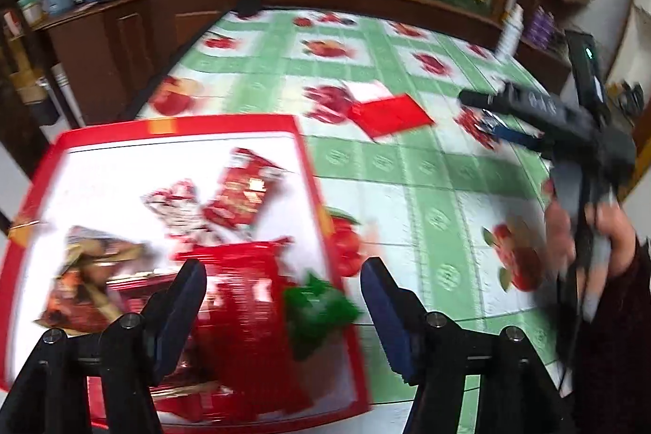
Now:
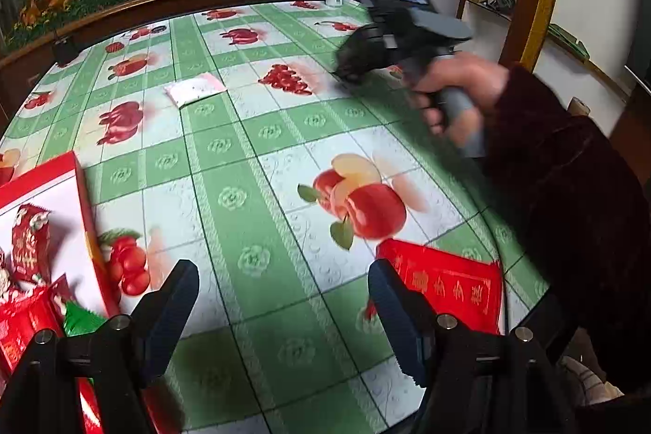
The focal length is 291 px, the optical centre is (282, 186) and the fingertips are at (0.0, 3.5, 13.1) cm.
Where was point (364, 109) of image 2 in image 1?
[528, 181]
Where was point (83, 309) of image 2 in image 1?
[317, 280]
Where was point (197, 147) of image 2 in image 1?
[409, 162]
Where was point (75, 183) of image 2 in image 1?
[293, 147]
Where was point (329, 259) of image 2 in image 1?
[494, 294]
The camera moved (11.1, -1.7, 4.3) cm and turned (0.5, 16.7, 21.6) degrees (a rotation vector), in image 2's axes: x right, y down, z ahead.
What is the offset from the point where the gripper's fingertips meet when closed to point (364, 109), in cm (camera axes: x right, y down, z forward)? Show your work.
Same point in image 1: (528, 181)
Lens distortion: too large to triangulate
Estimated depth ≈ 31.0 cm
Right of the camera ≈ 9.2 cm
Down from the camera ≈ -8.7 cm
Offset = (right, down, depth) − fingertips = (9.2, -8.7, 31.0) − (0.0, 3.5, 13.1) = (9.2, -12.2, 17.9) cm
Would the fingertips close on that exact spot? no
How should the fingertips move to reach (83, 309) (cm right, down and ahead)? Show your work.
Same point in image 1: (317, 280)
Lens distortion: too large to triangulate
Estimated depth ≈ 12.7 cm
Right of the camera ≈ -11.5 cm
Down from the camera ≈ 7.1 cm
Offset = (right, down, depth) − fingertips = (-11.5, 7.1, 12.7) − (0.0, 3.5, 13.1) = (-11.5, 3.6, -0.4) cm
Would the fingertips close on that exact spot? no
